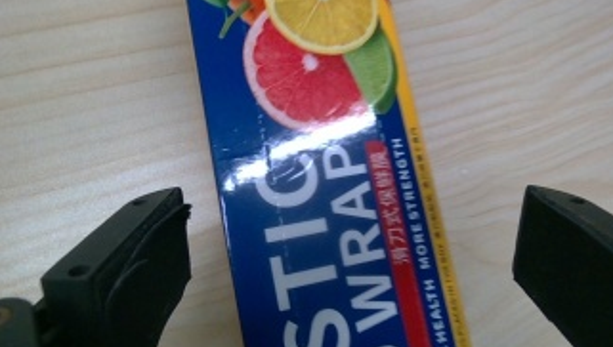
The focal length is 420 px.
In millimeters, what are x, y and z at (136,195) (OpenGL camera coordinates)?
(-54, -7, -132)

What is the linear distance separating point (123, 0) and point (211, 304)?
0.106 meters

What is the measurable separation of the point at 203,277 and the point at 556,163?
0.487 ft

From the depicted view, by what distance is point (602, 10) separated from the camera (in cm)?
19.3

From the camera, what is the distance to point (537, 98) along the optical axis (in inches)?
6.92

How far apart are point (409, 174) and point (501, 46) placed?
11.0cm

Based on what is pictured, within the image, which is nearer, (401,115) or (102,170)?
(401,115)

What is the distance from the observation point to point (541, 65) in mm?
179

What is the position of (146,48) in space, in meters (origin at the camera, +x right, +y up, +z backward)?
(-0.054, 0.042, -0.142)

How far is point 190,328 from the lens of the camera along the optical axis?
129mm

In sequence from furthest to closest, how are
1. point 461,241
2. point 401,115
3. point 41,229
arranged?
point 461,241 > point 41,229 > point 401,115

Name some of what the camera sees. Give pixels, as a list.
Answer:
- box (327, 191)

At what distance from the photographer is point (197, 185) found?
5.41 inches

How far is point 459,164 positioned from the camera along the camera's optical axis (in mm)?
162

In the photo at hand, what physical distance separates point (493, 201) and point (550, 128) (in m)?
0.044

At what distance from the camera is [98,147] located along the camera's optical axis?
13.2 cm

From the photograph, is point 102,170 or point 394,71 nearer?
point 394,71

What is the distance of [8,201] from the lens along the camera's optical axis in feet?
0.407
